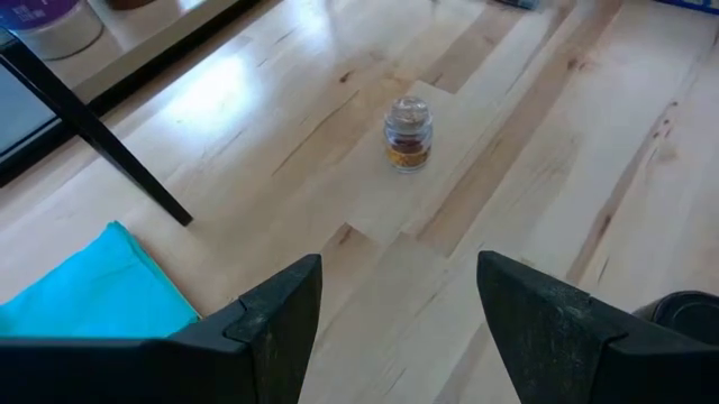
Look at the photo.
- Range to the spot at pixel 303,219? Roughly is fine.
- approx. 32 centimetres
- What distance separates the spot at pixel 253,100 from the camera? Roughly is fine.
- approx. 40 centimetres
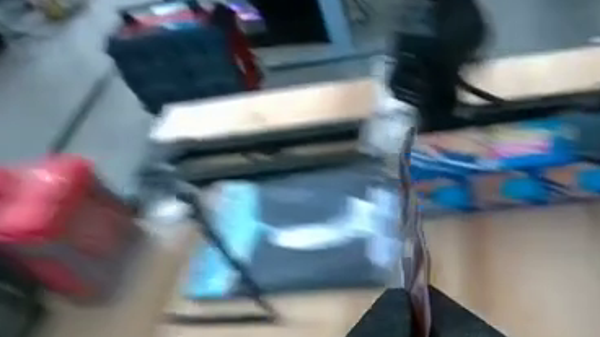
- Range to the spot at pixel 450,8? Roughly is fine.
- approx. 46 centimetres
- What distance separates the spot at pixel 198,17 from the camera? Roughly is fine.
- approx. 204 centimetres
